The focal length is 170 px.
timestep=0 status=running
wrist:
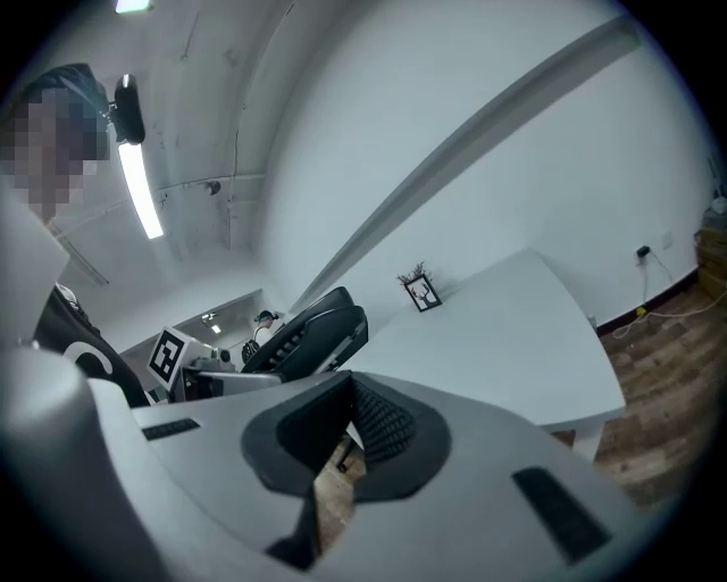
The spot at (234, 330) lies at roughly 423 cm from the camera.
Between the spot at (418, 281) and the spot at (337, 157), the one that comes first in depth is the spot at (418, 281).
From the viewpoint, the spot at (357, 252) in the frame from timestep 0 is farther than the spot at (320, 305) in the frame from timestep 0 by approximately 133 cm.
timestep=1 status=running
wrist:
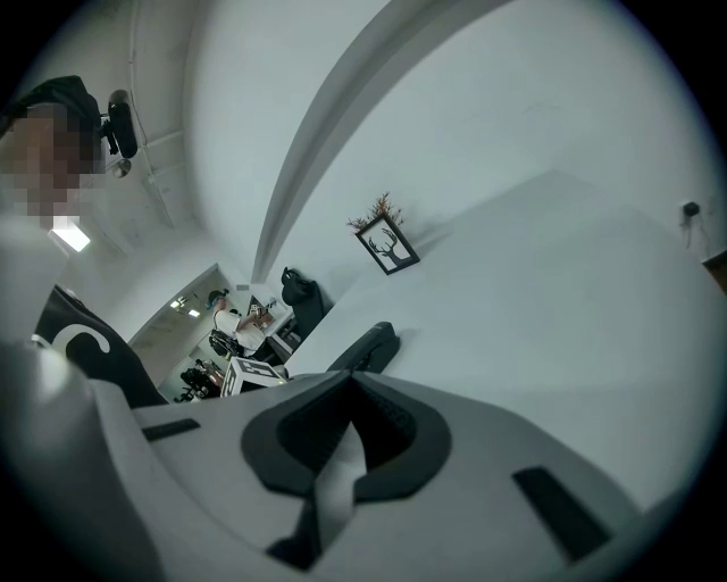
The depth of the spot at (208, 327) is 358 cm.
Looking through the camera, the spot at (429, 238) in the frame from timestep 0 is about 106 cm away.
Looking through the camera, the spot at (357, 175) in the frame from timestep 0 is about 107 cm away.
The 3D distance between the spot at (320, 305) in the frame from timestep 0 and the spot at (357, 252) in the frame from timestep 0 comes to 137 cm.
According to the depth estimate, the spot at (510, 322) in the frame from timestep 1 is 18 cm from the camera.
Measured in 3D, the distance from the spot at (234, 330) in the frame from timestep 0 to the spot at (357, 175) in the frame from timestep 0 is 521 cm.
